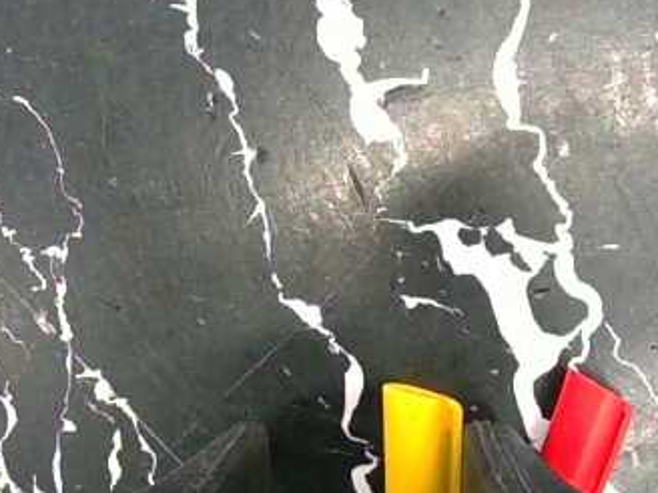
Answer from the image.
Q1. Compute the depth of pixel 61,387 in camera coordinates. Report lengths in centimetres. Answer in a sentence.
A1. From the viewpoint of this photo, pixel 61,387 is 15.9 centimetres away.

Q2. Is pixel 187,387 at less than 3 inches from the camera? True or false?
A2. False.

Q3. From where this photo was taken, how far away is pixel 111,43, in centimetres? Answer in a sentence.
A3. The distance from the camera to pixel 111,43 is 15.4 centimetres.

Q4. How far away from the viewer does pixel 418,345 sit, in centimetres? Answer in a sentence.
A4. Pixel 418,345 appears at a camera distance of 14.8 centimetres.

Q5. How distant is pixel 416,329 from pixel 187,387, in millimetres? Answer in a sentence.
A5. Pixel 416,329 lies at a distance from pixel 187,387 of about 46 millimetres.

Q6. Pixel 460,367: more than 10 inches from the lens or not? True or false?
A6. False.

